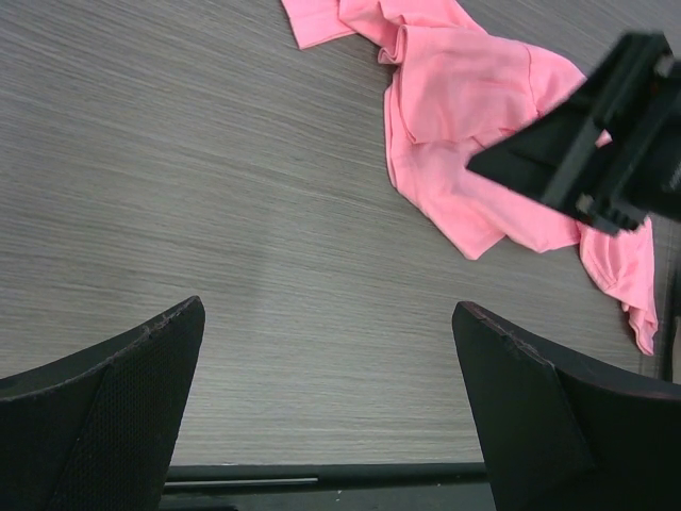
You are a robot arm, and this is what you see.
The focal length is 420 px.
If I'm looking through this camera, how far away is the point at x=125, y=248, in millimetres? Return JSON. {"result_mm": 288}
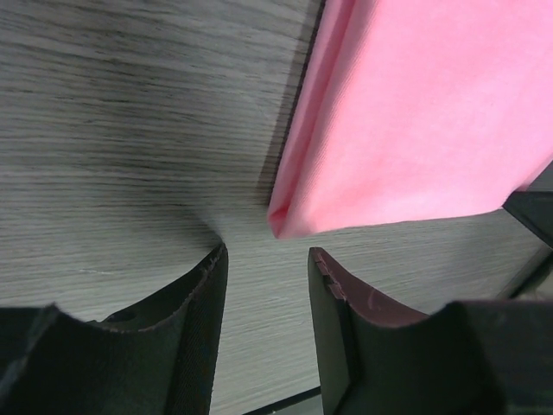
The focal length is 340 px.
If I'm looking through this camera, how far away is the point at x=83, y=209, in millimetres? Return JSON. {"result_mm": 109}
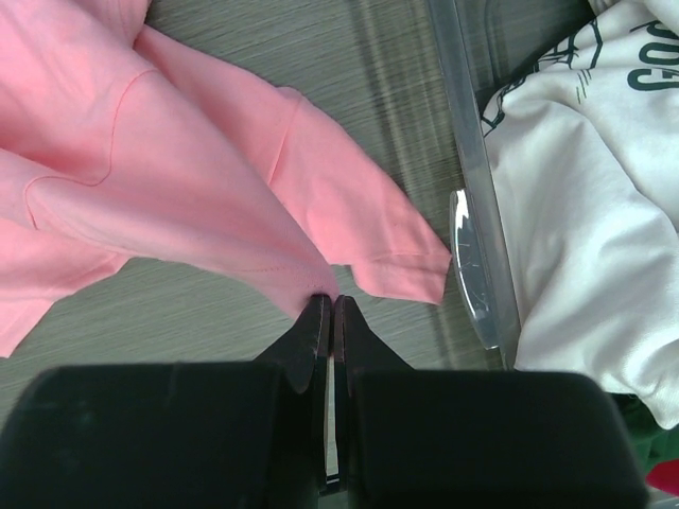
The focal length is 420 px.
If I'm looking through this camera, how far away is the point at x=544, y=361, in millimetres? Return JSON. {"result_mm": 209}
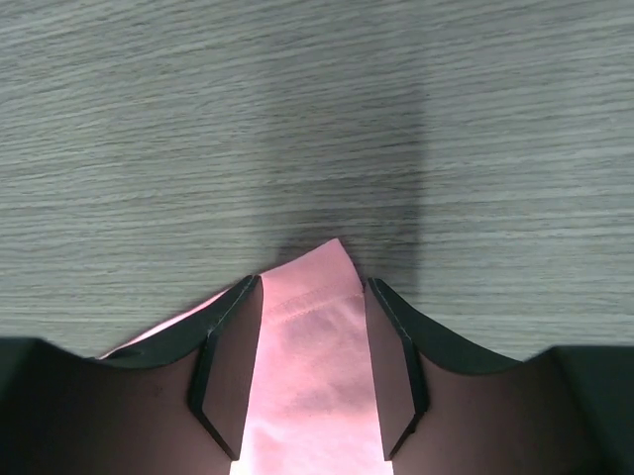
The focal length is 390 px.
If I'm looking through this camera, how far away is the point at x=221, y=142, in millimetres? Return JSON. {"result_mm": 148}
